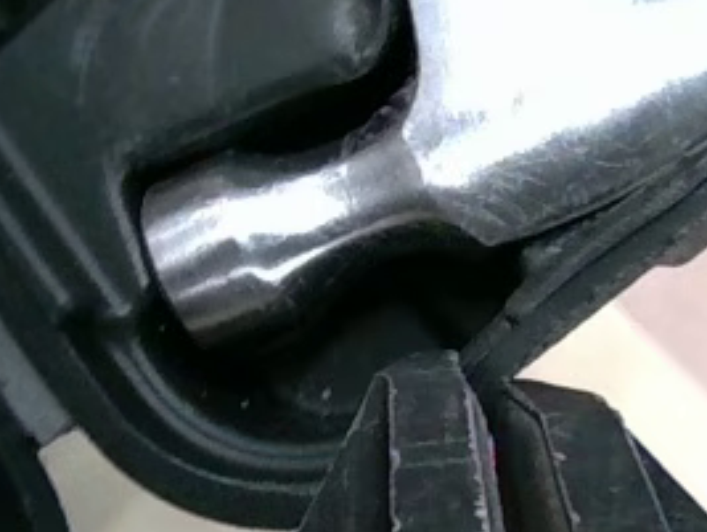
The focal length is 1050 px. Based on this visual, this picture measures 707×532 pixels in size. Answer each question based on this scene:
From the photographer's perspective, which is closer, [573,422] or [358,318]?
[573,422]

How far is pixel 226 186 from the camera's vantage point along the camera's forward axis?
120 mm

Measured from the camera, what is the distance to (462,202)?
11.0 cm

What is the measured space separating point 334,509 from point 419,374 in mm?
27

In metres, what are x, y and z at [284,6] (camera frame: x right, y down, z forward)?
(-0.007, -0.028, 0.116)

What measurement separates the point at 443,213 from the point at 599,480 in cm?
3.7

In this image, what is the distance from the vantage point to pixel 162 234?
0.396 feet

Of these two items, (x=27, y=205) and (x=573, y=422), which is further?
(x=27, y=205)

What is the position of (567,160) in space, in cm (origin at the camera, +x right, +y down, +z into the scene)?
(2.2, -1.1, 10.8)

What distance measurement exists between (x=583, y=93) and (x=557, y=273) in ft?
0.066

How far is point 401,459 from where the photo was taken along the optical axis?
0.288 feet

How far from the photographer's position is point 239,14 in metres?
0.118

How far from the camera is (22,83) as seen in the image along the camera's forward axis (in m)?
0.126

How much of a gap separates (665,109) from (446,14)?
0.082ft

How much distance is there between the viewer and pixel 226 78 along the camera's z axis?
0.118m

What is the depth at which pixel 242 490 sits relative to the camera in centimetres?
12.1

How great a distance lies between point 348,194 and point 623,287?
0.033 meters

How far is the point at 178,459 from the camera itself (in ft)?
0.397

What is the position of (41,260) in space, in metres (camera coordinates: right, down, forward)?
(-0.036, 0.000, 0.124)

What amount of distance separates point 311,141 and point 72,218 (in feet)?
0.096
